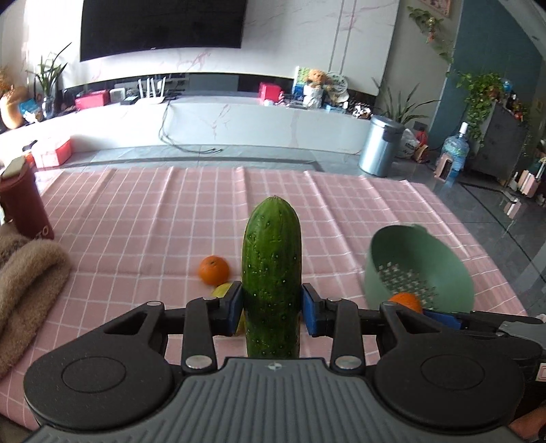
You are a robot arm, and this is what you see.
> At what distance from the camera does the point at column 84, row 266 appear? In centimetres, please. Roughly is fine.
32
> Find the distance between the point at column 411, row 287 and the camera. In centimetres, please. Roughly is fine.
39
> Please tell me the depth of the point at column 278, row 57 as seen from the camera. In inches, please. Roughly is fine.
61
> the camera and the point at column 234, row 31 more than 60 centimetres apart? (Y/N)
Y.
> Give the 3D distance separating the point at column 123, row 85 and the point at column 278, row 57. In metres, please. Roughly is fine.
1.16
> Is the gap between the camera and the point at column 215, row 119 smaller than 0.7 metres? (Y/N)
N.
